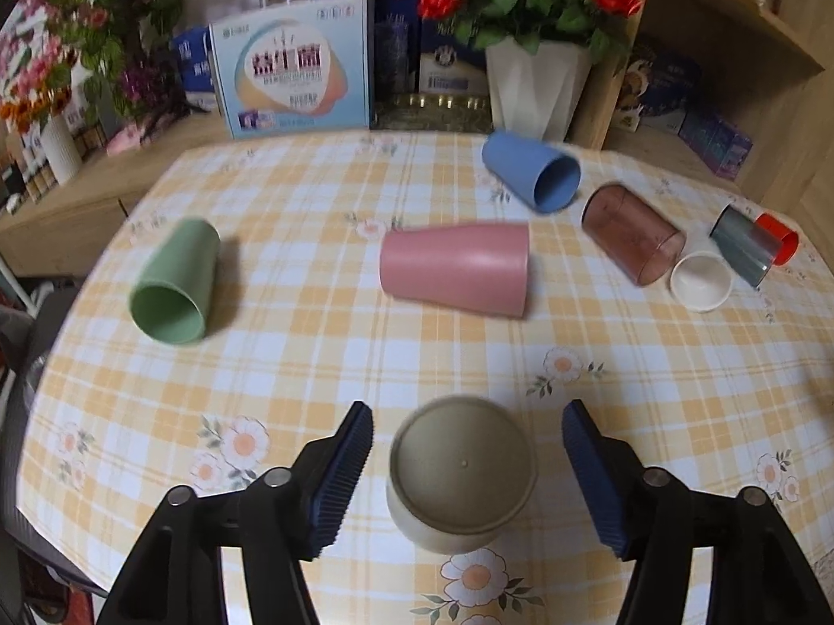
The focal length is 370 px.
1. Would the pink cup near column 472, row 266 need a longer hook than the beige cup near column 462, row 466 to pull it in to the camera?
yes
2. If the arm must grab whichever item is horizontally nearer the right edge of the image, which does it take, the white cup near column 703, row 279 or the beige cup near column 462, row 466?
the white cup
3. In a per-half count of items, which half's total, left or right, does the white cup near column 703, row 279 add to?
right
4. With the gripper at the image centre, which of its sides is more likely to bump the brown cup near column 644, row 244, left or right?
right
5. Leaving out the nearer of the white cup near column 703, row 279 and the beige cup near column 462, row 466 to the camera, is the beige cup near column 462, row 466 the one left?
no
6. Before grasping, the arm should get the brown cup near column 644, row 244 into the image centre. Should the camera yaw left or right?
right
